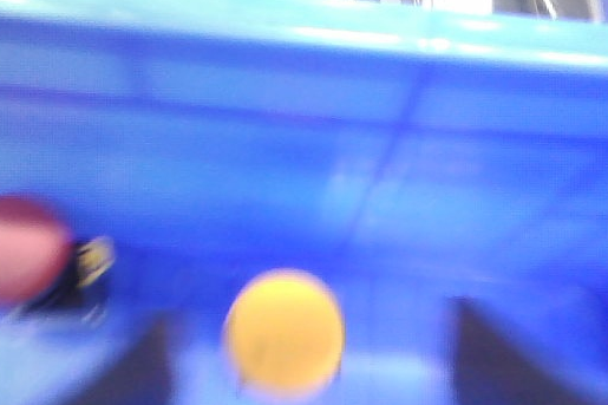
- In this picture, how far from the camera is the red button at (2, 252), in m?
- It's 0.187 meters away.
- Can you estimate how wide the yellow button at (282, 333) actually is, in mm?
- 39 millimeters, roughly.
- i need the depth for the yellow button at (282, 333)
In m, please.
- Close to 0.184 meters.
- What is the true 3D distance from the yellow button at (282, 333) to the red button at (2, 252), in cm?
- roughly 9.4 centimeters
